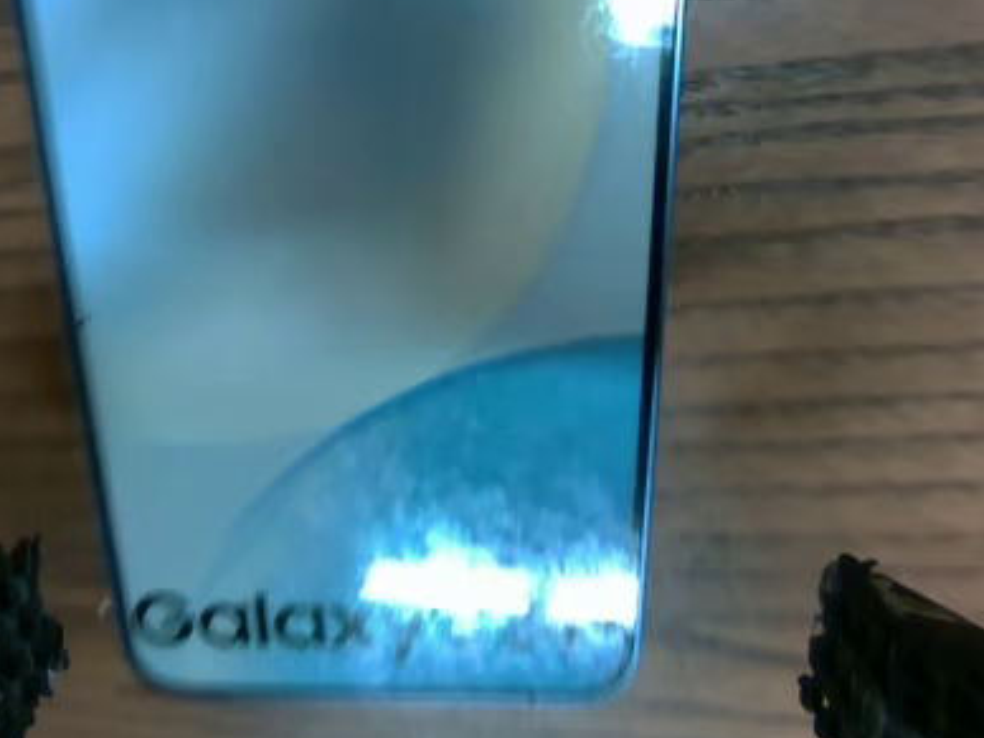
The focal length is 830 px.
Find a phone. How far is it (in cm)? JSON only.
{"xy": [353, 51], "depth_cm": 9.4}
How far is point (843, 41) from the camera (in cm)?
9.9
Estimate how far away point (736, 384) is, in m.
0.11
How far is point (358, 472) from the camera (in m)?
0.11
